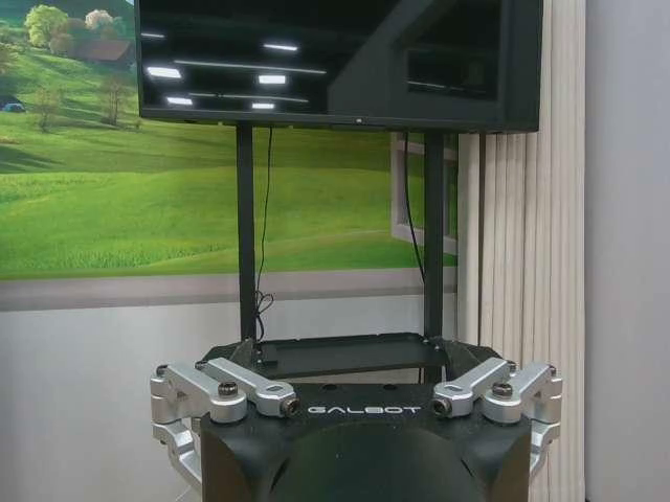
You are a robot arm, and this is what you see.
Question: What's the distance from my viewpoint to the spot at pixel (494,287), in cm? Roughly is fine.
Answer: Roughly 114 cm from the viewpoint.

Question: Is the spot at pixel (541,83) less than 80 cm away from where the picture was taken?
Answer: no

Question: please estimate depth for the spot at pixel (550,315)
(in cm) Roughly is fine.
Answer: Close to 117 cm.

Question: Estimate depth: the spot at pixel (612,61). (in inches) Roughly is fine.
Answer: Maybe 43 in.

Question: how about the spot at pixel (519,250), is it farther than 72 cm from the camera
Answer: yes

